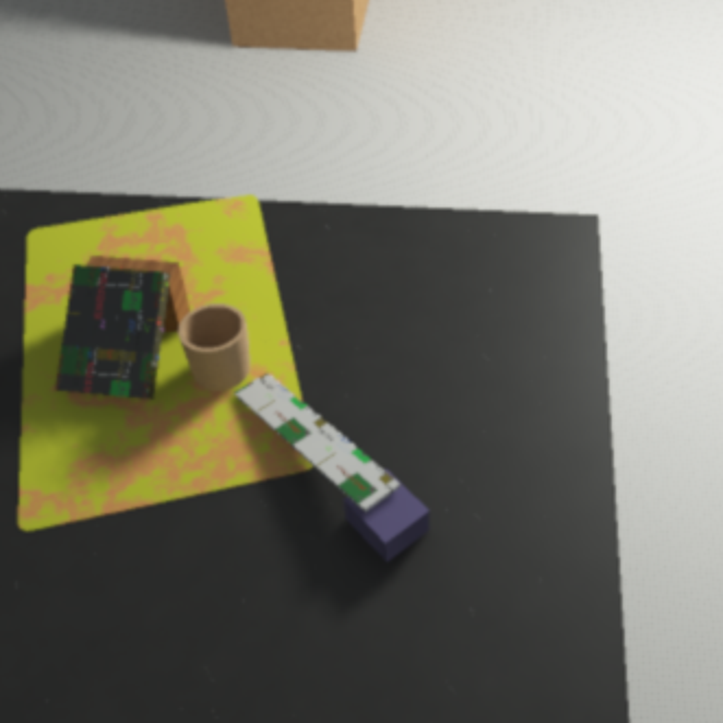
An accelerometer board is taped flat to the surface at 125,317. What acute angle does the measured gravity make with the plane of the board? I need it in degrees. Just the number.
52
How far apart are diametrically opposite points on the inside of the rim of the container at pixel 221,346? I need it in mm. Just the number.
66
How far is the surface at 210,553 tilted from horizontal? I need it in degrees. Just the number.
0
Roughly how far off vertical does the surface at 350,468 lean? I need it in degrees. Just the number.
81
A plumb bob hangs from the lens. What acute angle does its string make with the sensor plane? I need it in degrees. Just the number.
48
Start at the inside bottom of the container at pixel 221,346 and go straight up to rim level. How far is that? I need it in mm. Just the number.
71
